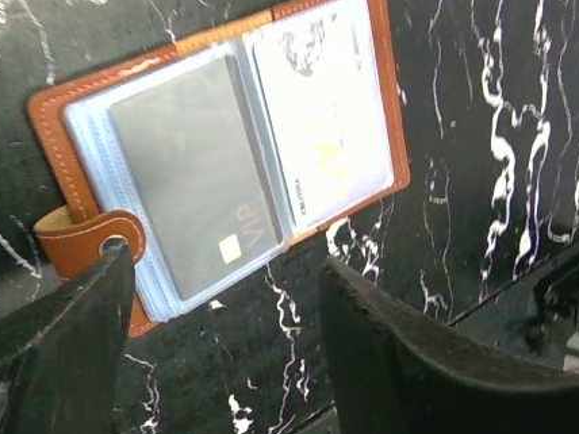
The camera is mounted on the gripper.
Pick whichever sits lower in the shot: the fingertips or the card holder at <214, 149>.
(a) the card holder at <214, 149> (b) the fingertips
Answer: (b)
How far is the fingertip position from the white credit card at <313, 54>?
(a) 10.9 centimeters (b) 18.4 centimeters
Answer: (a)
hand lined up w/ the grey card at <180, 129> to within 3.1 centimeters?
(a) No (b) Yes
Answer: (b)
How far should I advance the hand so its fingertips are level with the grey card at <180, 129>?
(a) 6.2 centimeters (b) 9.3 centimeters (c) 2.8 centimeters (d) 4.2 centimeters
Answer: (a)
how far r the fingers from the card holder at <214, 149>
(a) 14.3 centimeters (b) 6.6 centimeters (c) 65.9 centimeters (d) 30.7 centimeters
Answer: (b)
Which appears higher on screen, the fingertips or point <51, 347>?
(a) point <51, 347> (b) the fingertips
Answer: (b)
